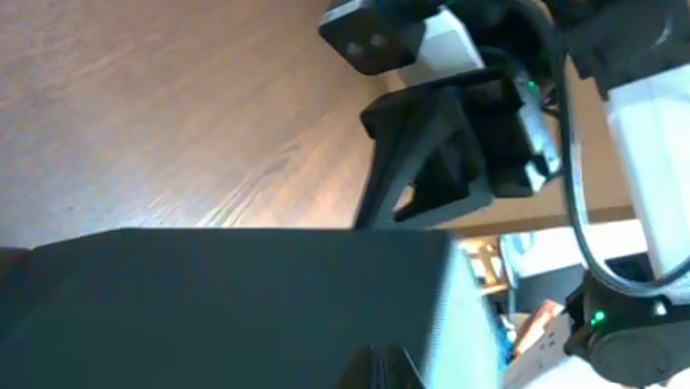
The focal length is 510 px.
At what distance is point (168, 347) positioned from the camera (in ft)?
0.694

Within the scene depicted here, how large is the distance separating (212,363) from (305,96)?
50.2 cm

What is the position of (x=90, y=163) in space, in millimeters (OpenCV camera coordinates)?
(-177, -21, 367)

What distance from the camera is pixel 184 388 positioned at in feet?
0.622

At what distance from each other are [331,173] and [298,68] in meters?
0.143

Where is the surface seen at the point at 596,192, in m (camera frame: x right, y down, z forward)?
(0.427, -0.004, 0.832)

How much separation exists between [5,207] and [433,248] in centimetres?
25.8

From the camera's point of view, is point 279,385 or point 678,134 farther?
point 678,134

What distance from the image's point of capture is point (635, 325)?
14.24 inches

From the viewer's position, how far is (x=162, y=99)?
438 mm

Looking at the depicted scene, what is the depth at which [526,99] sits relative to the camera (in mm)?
249

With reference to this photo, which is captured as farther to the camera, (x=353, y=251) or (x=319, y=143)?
(x=319, y=143)

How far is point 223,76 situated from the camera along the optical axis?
517 millimetres

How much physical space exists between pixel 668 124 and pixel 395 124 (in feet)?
0.581

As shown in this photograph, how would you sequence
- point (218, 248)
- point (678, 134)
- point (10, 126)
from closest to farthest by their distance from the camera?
1. point (218, 248)
2. point (678, 134)
3. point (10, 126)

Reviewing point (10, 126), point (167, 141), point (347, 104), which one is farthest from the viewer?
point (347, 104)

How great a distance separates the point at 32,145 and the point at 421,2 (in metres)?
0.258

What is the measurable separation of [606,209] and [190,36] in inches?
27.96

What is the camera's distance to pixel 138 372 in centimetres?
20.4

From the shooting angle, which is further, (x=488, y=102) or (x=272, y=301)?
(x=488, y=102)

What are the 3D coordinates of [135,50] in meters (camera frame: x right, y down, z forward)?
(-0.167, -0.116, 0.420)

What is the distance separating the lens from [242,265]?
0.243m

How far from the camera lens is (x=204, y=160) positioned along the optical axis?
18.55 inches
